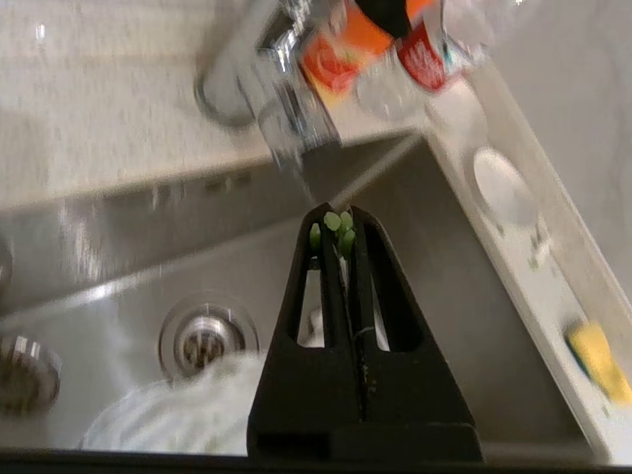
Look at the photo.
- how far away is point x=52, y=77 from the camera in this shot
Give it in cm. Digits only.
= 24
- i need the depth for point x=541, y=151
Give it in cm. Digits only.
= 52
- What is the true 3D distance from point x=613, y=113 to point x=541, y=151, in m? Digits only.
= 0.08
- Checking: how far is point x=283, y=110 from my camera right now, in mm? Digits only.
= 242
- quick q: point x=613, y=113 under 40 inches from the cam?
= yes
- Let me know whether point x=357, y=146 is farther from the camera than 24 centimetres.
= yes
